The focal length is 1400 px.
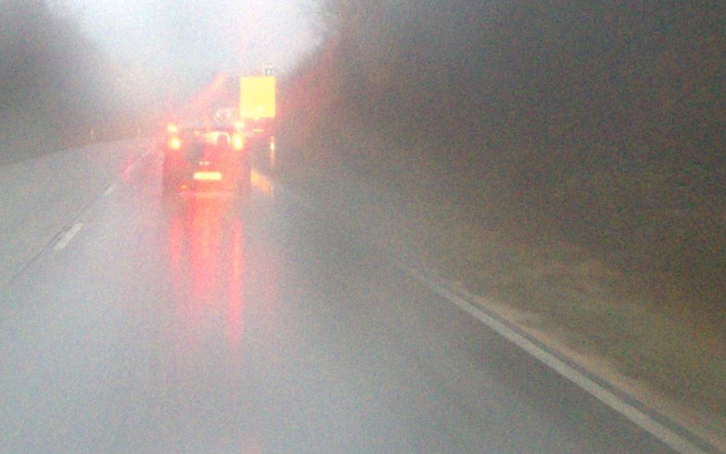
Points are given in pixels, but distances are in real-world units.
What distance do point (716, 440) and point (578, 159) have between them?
72.3 feet

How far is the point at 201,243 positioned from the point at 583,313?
14.4 metres

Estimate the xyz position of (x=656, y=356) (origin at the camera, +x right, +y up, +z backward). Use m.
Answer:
(1.91, -0.79, -9.59)

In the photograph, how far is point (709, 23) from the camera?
3372 centimetres

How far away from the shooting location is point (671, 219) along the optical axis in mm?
23557

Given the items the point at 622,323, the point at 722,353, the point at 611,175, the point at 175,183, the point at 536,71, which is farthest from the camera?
the point at 536,71

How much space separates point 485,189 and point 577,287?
21.5m

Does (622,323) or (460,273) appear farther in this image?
(460,273)

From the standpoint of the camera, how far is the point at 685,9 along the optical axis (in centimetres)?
3390

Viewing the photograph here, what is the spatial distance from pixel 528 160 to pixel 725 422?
25.3 meters

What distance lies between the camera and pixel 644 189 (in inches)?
1006

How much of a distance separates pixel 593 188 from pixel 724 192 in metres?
6.49

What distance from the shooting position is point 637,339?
1005cm

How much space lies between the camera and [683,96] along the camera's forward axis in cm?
3151

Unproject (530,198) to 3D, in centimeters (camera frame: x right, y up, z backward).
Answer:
(332, 56, -2865)

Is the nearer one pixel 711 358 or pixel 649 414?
pixel 649 414

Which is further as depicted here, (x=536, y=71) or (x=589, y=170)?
(x=536, y=71)

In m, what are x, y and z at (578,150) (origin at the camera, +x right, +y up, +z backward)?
(4.35, 1.51, -29.08)

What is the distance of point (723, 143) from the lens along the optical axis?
29.9 m

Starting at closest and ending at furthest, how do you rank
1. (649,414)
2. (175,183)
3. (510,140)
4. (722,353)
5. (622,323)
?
(649,414), (722,353), (622,323), (175,183), (510,140)

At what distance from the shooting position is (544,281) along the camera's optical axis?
13.7 m

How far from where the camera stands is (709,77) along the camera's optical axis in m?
33.1

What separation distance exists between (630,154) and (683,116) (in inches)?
158
